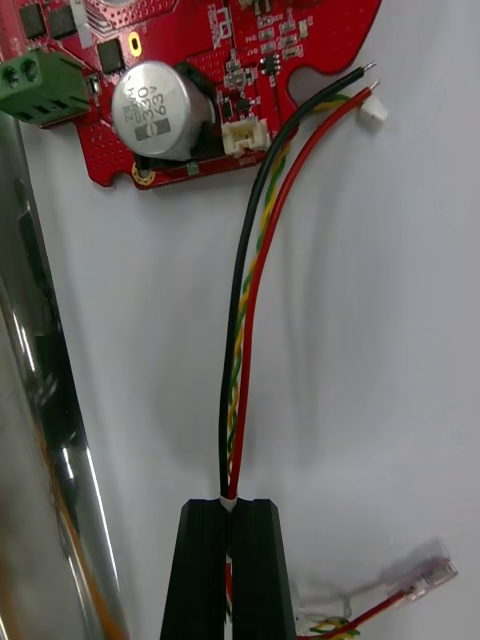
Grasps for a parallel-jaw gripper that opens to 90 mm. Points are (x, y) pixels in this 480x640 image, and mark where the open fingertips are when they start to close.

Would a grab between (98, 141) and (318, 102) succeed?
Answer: Yes

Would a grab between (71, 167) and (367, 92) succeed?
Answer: Yes

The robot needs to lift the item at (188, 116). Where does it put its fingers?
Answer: [[179, 1], [214, 214]]

